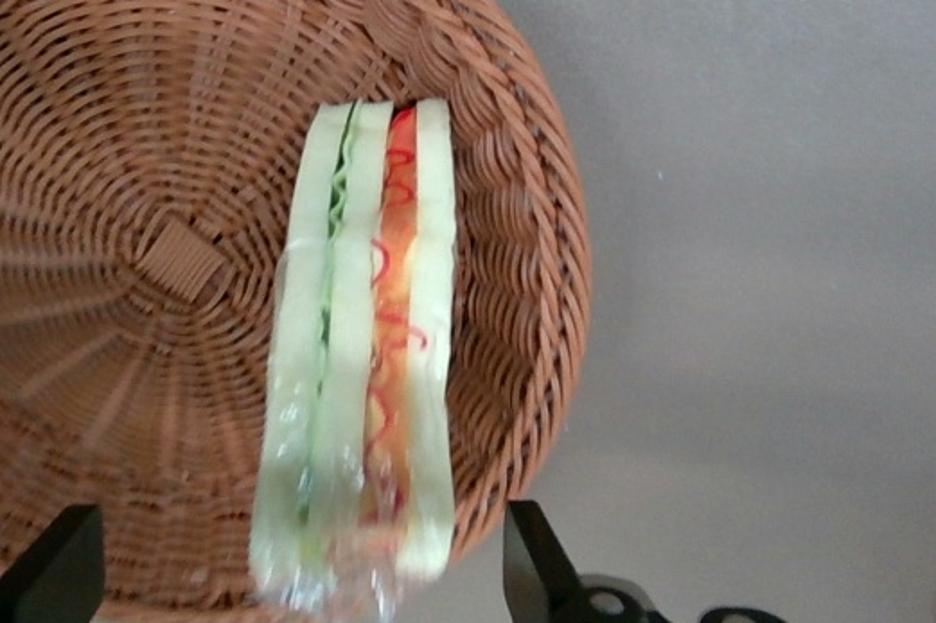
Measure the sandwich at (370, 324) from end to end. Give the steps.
Physical size ≈ 15.1 cm
Edge pixels: (344, 607), (392, 103)
Apparent size = √((392 - 344)² + (607 - 103)²) = 506 px
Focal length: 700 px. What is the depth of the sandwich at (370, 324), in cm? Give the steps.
Depth = focal length × physical size / apparent size = 700 × 15.1 / 506 = 20.9 cm
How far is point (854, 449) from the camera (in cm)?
28.8
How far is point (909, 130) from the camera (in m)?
0.250
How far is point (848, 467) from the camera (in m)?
0.291
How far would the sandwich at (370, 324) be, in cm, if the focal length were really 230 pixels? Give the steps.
Depth = focal length × physical size / apparent size = 230 × 15.1 / 506 = 6.9 cm
